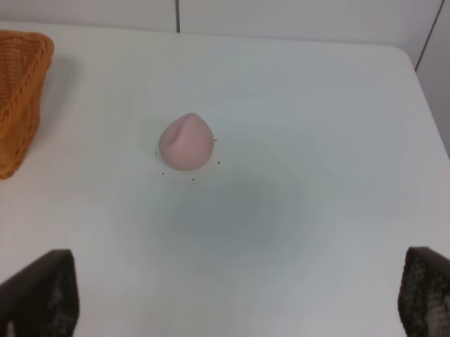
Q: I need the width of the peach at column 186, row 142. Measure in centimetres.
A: 6.6
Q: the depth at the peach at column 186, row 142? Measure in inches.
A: 18.7
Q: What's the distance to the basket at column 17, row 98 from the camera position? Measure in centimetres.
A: 45.6
